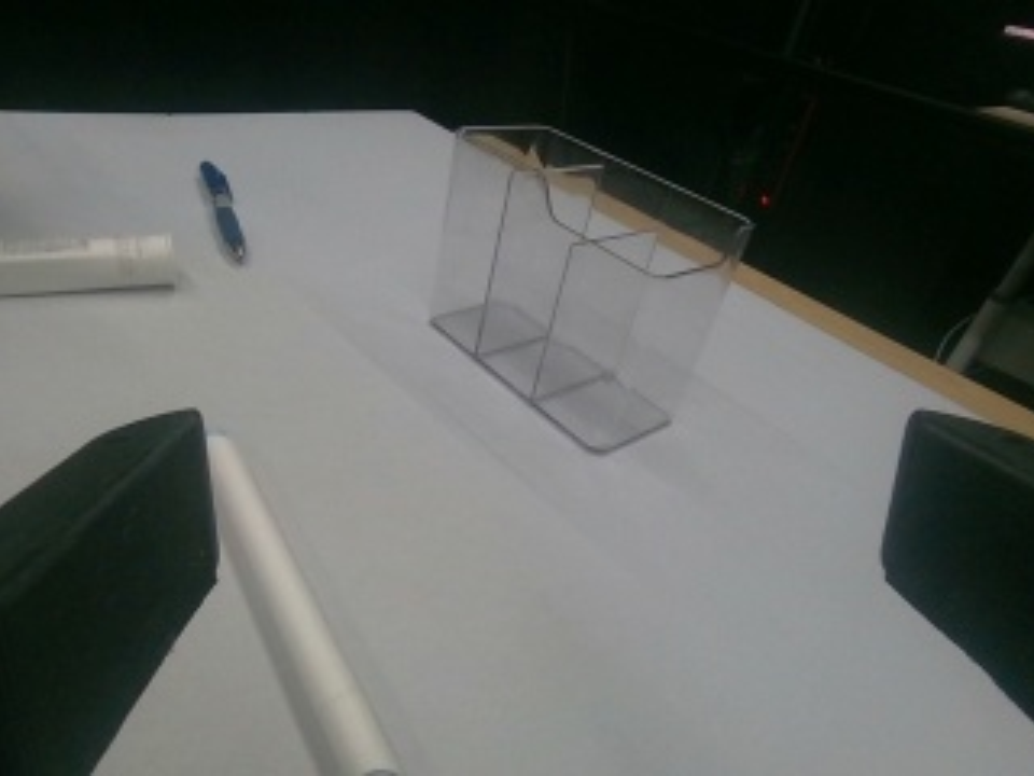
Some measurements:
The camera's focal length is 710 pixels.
What's the organizer's width? Give it in cm. 12.7 cm
How far from the organizer at column 589, row 260 is the blue pen at column 218, row 185? Give it in cm. 29.0 cm
